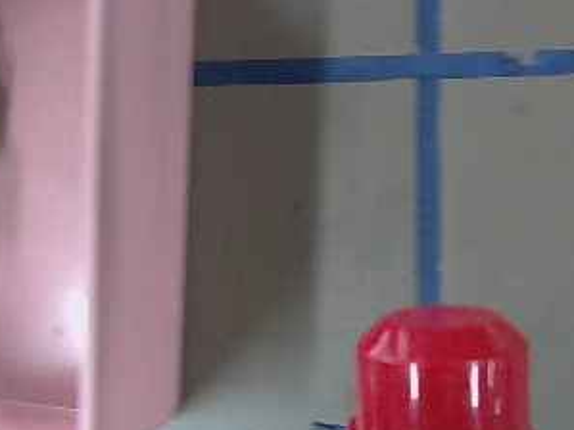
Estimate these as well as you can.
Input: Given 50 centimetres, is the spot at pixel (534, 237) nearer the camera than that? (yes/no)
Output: Yes.
